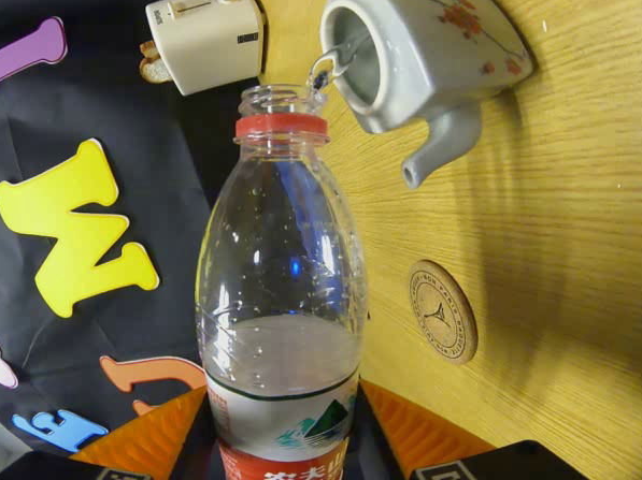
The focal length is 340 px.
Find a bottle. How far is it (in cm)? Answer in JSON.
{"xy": [281, 262], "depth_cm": 9.4}
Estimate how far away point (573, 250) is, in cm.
12.0
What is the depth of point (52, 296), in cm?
57.9
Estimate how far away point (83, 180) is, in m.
0.54
